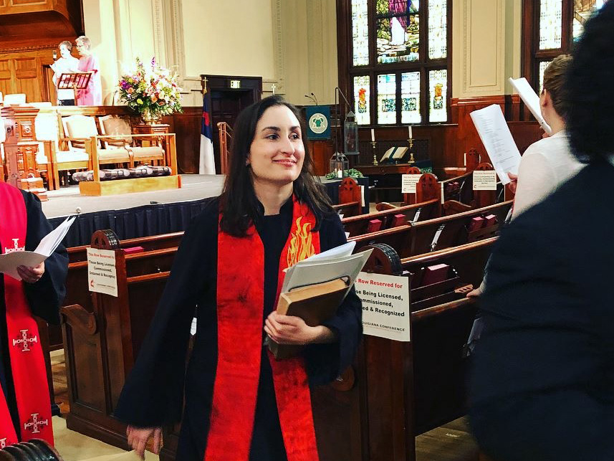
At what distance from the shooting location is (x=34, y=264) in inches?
108

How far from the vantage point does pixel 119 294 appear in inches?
137

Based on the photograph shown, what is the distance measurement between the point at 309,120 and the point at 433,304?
370 inches

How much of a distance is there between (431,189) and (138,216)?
257 centimetres

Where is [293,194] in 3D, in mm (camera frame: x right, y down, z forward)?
(-37, -96, 2010)

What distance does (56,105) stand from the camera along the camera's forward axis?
36.3 feet

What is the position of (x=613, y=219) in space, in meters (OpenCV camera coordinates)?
(0.34, -0.01, 0.84)

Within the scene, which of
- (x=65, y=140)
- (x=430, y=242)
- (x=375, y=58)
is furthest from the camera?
(x=375, y=58)

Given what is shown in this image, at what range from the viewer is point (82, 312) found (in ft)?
12.3

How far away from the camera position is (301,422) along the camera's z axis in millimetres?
1875

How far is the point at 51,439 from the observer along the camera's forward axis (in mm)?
3102

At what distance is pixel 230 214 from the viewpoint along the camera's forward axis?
1.90 meters

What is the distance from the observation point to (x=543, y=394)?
2.66ft

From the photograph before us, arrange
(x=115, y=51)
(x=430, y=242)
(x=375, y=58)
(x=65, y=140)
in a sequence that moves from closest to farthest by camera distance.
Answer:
(x=430, y=242)
(x=65, y=140)
(x=115, y=51)
(x=375, y=58)

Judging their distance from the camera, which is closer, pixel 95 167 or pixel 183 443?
pixel 183 443

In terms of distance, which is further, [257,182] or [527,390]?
[257,182]

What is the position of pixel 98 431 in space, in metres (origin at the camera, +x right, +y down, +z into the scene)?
(-1.06, 1.03, 3.79)

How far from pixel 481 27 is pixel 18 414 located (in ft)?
35.3

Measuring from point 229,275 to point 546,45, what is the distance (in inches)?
456

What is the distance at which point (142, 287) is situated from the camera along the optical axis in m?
3.69

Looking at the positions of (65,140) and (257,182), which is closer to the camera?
(257,182)

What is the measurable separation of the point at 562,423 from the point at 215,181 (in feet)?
31.0

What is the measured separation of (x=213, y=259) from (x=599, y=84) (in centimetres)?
120
